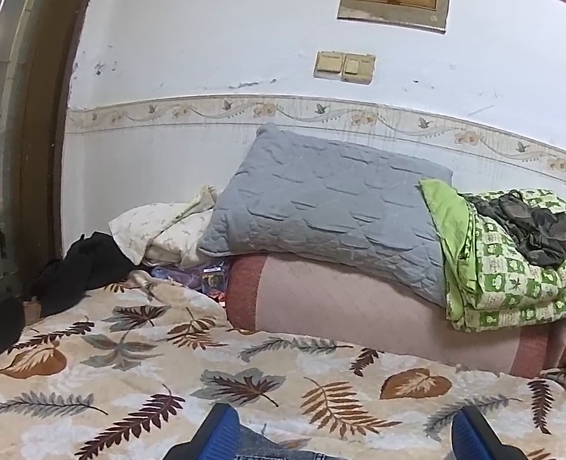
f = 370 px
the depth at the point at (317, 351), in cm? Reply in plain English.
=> The camera is separated from the point at (317, 351) by 75 cm.
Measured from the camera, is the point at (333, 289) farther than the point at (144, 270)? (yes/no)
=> No.
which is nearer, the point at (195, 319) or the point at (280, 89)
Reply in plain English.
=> Between the point at (280, 89) and the point at (195, 319), the nearer to the camera turns out to be the point at (195, 319).
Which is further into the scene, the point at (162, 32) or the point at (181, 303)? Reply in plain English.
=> Ranking the point at (162, 32) and the point at (181, 303) by depth, the farther comes out as the point at (162, 32).
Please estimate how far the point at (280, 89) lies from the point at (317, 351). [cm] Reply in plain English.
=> The direct distance between the point at (280, 89) and the point at (317, 351) works out to 79 cm.
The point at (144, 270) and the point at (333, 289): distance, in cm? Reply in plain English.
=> The estimated distance from the point at (333, 289) to the point at (144, 270) is 51 cm.
